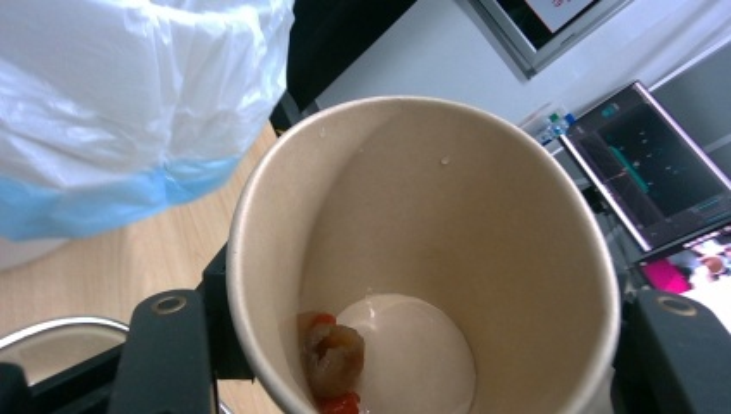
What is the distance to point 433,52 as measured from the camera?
1.502 meters

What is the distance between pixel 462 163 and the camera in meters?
0.107

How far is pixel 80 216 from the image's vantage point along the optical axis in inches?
6.42

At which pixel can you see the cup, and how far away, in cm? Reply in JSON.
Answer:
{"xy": [431, 259], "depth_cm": 14.5}

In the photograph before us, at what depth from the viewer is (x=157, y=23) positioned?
13.3 cm

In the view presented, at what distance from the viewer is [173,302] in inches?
2.71

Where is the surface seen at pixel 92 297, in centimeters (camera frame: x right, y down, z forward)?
(-20.7, 6.8, 28.3)

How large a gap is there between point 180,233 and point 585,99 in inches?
61.14

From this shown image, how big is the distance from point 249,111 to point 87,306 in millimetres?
207

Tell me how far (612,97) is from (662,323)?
72.68 inches

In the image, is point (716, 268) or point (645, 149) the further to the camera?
point (645, 149)

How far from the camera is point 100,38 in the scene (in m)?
0.124

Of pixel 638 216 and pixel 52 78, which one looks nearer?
pixel 52 78

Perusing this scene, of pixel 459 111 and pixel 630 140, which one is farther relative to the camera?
pixel 630 140

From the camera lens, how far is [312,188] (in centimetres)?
10.2

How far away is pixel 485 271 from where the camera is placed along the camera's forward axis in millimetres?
120

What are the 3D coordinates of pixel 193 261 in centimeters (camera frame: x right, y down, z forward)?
(-16.4, 5.1, 36.1)

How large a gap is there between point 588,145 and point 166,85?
179.8cm
